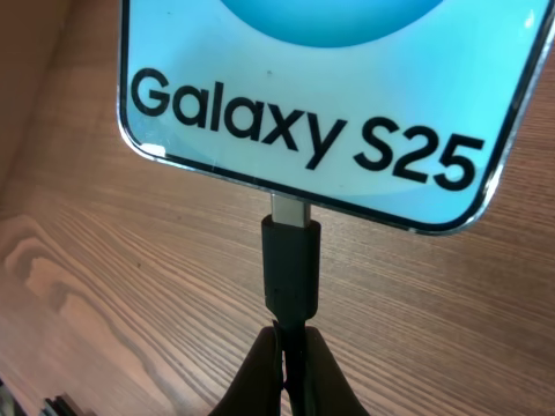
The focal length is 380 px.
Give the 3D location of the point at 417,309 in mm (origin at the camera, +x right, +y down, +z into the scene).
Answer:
(104, 75, 272)

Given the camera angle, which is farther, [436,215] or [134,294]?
[134,294]

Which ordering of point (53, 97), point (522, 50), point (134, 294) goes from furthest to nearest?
1. point (53, 97)
2. point (134, 294)
3. point (522, 50)

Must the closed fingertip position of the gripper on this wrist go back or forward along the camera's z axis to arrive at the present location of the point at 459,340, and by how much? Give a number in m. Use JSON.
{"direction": "forward", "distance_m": 0.158}

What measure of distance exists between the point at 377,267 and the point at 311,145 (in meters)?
0.250

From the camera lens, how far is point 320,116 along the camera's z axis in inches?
2.44

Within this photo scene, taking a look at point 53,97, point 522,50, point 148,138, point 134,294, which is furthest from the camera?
point 53,97

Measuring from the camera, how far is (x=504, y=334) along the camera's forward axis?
23.9 cm

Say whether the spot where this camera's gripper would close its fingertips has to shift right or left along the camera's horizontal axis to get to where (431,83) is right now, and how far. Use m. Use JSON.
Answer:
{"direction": "right", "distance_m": 0.020}

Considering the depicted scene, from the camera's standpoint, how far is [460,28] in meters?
0.053

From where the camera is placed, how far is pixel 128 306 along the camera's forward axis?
17.97 inches

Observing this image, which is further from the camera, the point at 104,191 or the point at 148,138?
the point at 104,191

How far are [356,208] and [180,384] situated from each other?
38.3cm

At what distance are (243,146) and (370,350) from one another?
26.0 cm

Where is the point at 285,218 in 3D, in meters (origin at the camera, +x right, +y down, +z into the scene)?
(0.002, 0.002, 0.085)

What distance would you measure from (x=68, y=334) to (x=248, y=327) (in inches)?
12.10

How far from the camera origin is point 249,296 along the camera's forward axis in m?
0.360

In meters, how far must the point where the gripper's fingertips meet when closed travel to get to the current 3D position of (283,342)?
0.002

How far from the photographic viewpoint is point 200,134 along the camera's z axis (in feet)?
0.228

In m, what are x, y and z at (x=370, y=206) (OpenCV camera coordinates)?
(0.016, 0.000, 0.064)

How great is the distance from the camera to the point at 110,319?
47.1cm

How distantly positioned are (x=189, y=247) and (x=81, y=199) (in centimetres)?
25.4

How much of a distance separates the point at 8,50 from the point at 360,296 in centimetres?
77.6

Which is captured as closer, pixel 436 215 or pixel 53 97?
pixel 436 215

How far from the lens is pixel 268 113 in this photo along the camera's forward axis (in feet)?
0.212

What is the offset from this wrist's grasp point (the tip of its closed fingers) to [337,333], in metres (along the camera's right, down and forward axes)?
(0.045, 0.067, 0.207)

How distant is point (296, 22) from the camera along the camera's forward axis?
0.197ft
